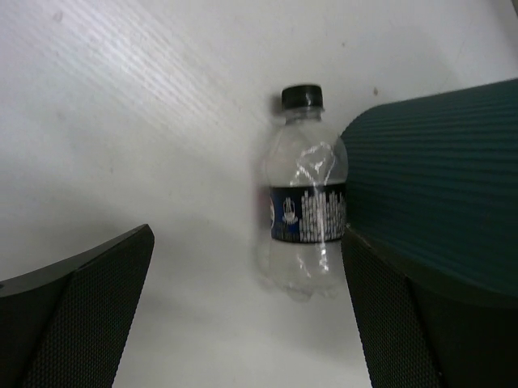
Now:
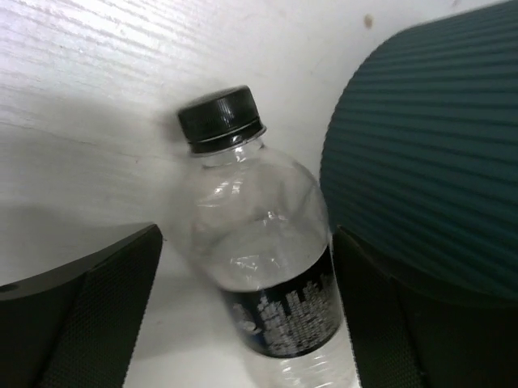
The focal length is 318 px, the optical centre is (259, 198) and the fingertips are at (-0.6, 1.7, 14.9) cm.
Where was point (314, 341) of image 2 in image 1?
[328, 236]
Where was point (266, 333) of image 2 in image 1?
[301, 221]
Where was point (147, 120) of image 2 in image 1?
[256, 95]
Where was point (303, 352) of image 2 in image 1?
[319, 240]
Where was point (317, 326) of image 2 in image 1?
[332, 226]
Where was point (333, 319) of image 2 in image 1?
[341, 228]
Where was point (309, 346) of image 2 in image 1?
[324, 238]
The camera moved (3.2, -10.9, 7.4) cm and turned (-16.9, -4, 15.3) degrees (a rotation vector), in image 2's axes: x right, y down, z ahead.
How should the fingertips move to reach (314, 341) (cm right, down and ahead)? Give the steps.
Same point in image 1: (328, 236)
Lens distortion: small
Corrected for the turn = (328, 236) rotated by (16.9, 4, -15.3) degrees = (348, 119)
Shift in y = 119 - 341 = -222 px
Pixels from centre = 119 - 198 = -79 px
Depth = (focal length * move down - pixels from centre * move ahead) / shift = (318 * (-10.9) - (-79) * 7.4) / (-222) = (-3466.2 - (-584.6)) / (-222) = -2881.6 / (-222) = 13.0 cm
Right of the camera = (x - centre x) * depth / focal length = (314 - 259) * 13.0 / 318 = 2.2 cm
Down from the camera = (y - centre y) * depth / focal length = (341 - 198) * 13.0 / 318 = 5.8 cm
From the fingertips = (right, down, depth) - fingertips = (2.2, 5.8, 13.0) - (-0.6, 1.7, 14.9) = (2.8, 4.1, -1.9) cm
Between the fingers? maybe
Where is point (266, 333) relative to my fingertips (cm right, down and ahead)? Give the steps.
Same point in image 1: (301, 221)
Lens distortion: small
Corrected for the turn = (301, 221) rotated by (16.9, 4, -15.3) degrees = (317, 111)
Shift in y = 111 - 333 = -222 px
Pixels from centre = 111 - 198 = -87 px
Depth = (focal length * move down - pixels from centre * move ahead) / shift = (318 * (-10.9) - (-87) * 7.4) / (-222) = (-3466.2 - (-643.8)) / (-222) = -2822.4 / (-222) = 12.7 cm
Right of the camera = (x - centre x) * depth / focal length = (266 - 259) * 12.7 / 318 = 0.3 cm
Down from the camera = (y - centre y) * depth / focal length = (333 - 198) * 12.7 / 318 = 5.4 cm
From the fingertips = (right, down, depth) - fingertips = (0.3, 5.4, 12.7) - (-0.6, 1.7, 14.9) = (0.9, 3.7, -2.2) cm
Between the fingers? maybe
